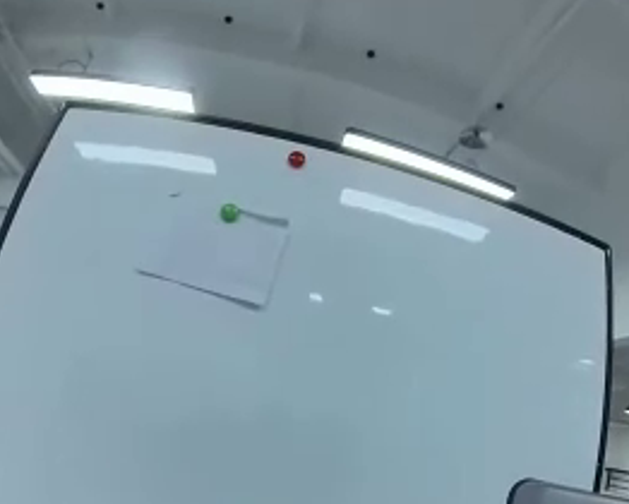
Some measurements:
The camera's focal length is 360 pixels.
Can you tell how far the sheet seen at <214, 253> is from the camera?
0.56 m
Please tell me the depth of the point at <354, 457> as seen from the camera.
0.47 m
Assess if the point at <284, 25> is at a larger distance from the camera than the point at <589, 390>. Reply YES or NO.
YES
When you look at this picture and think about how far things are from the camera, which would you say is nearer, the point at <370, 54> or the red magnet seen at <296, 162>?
the red magnet seen at <296, 162>
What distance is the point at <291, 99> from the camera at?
3.03 m
